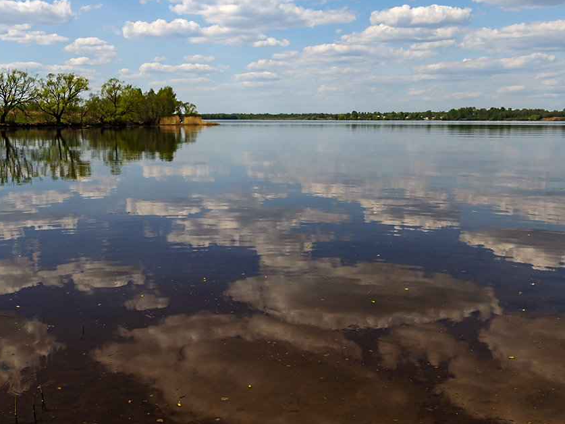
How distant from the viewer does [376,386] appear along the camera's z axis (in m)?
7.20

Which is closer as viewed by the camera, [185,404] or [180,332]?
[185,404]

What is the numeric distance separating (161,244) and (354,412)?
358 inches

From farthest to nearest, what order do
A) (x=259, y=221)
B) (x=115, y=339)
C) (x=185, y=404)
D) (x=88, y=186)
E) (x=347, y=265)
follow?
(x=88, y=186)
(x=259, y=221)
(x=347, y=265)
(x=115, y=339)
(x=185, y=404)

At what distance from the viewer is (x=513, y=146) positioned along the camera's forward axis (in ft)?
205

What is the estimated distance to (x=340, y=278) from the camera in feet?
38.4

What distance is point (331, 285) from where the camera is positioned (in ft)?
36.6

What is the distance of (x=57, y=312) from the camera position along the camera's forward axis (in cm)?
919

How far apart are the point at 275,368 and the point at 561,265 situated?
948cm

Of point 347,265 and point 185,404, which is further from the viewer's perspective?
point 347,265

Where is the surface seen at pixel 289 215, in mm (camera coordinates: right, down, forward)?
(233, 121, 18773)

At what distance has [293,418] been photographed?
637cm

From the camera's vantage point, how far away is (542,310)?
1029cm

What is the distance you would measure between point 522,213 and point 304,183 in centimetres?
1124

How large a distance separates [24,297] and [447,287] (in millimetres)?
9525

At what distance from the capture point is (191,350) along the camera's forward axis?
315 inches

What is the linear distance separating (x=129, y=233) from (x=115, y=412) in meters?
9.81

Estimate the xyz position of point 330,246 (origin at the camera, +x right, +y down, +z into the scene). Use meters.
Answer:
(1.41, 1.03, 14.52)

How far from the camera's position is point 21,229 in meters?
15.6

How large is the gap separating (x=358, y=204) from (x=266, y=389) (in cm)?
1494

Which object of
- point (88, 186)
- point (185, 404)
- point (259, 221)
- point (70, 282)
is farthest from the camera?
point (88, 186)

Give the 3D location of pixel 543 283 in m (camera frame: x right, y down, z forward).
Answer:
(6.14, 1.69, 11.91)

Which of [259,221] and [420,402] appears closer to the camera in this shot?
[420,402]
